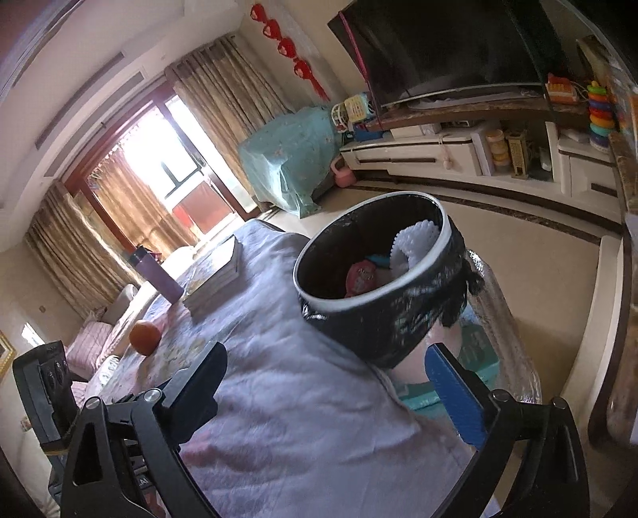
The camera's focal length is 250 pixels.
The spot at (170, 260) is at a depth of 2.07 m.
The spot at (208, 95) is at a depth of 1.82 m.
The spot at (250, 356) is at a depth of 0.27 m.
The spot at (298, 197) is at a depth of 1.78 m.
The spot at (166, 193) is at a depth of 3.09 m.
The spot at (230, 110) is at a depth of 2.01 m.
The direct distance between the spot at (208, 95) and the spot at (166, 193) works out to 1.88 m.
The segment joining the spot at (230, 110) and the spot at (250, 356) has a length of 2.65 m.
